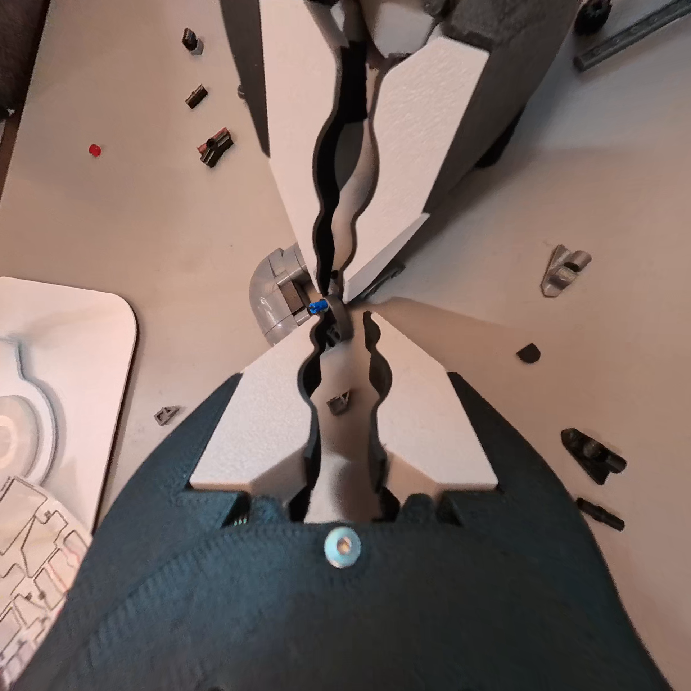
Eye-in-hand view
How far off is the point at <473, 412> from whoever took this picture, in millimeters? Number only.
80
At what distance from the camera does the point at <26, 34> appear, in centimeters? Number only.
24.9
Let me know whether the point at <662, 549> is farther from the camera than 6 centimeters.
Yes.
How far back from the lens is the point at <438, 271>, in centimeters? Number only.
15.0
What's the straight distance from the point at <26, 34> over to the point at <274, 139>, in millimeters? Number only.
347
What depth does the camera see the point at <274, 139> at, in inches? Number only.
4.0
